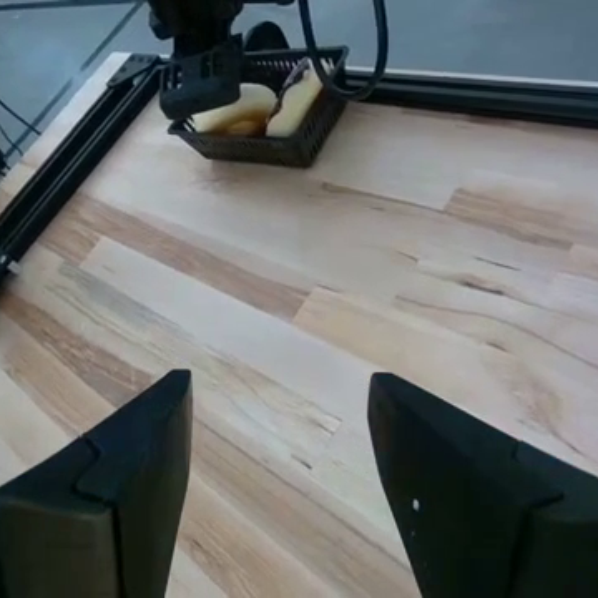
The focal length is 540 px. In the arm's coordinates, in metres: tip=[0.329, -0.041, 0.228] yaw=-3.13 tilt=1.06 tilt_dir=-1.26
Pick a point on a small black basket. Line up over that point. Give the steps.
Small black basket: at (291, 150)
Going straight down, the gripper lands at: (470, 578)
Error right in the picture ≈ -0.064 m
Error up in the picture ≈ 0.348 m
Picture right, in the arm's axes = (cos(yaw), sin(yaw)) = (cos(-3.13), sin(-3.13)) = (-1.000, -0.012)
Picture up, in the arm's axes = (-sin(yaw), cos(yaw)) = (0.012, -1.000)
Move = error right · picture right + error up · picture up = -0.064 · (-1.000, -0.012) + 0.348 · (0.012, -1.000) = (0.068, -0.347) m
Goal = tip + move = (0.329, -0.041) + (0.068, -0.347) = (0.397, -0.388) m
Distance to move = √(0.068² + (-0.347)²) = 0.354 m
Lined up to begin with (within 0.02 m)? 0.354 ≥ 0.02, so no
